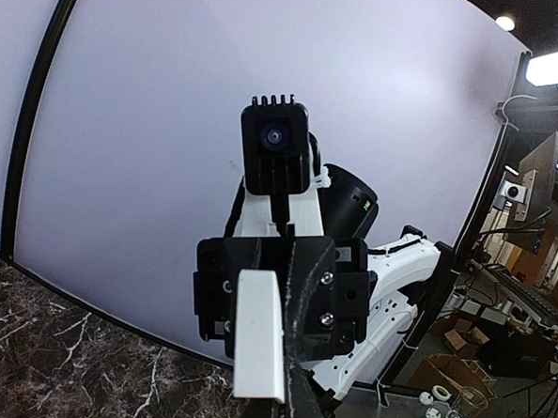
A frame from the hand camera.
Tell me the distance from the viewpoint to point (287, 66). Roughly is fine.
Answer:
Measured from the camera, point (287, 66) is 22 inches away.
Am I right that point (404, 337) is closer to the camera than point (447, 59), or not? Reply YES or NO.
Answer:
NO
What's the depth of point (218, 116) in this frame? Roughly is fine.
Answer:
In this image, the depth of point (218, 116) is roughly 23 inches.
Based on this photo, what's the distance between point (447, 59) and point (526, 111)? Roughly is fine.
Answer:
The straight-line distance between point (447, 59) and point (526, 111) is 8 inches.
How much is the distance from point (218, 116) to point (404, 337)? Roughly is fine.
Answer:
The direct distance between point (218, 116) and point (404, 337) works out to 25 inches.
